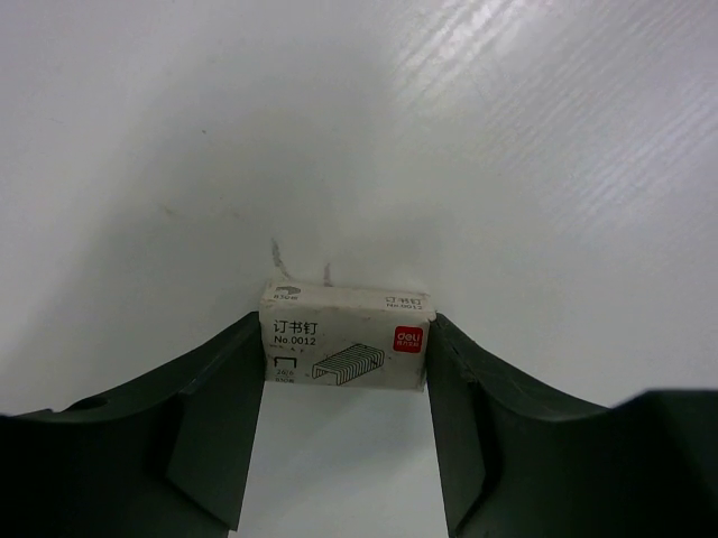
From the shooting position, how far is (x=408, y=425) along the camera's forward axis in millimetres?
167

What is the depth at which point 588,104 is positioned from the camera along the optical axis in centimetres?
12.7

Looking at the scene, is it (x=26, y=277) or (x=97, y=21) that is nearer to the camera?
(x=97, y=21)

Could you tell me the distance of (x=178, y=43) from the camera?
0.120 meters

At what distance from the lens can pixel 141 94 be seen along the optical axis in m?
0.125

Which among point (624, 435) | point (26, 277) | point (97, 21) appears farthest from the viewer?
point (26, 277)

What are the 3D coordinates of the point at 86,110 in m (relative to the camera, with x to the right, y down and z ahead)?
(-0.080, -0.046, 0.126)

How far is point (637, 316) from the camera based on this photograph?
5.97 inches

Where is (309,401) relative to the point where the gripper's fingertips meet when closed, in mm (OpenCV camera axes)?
(-13, 30, 13)

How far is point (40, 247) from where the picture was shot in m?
0.140

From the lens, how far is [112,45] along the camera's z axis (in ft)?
0.393

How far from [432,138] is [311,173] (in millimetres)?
38

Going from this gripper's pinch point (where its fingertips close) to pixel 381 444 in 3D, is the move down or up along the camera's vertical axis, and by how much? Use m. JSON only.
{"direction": "down", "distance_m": 0.049}

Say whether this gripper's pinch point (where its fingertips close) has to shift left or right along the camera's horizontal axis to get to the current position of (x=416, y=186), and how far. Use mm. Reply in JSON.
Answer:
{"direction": "right", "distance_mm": 23}

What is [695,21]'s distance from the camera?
0.392 ft

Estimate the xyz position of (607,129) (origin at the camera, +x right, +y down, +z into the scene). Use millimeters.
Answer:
(72, -42, 129)

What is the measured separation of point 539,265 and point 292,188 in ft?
0.274

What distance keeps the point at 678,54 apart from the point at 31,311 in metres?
0.216

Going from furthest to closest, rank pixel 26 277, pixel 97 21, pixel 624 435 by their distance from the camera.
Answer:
pixel 26 277
pixel 97 21
pixel 624 435

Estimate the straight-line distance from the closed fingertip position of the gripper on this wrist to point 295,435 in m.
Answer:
0.053

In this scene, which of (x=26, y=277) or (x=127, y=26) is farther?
(x=26, y=277)

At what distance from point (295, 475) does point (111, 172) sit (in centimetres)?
13.0

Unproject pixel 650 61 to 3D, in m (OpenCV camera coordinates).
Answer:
(0.081, -0.059, 0.123)

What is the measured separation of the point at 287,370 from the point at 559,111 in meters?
0.113

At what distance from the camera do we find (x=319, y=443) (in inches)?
6.68

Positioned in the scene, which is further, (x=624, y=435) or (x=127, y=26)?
(x=127, y=26)

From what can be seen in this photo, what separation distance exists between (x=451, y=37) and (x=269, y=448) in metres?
0.155
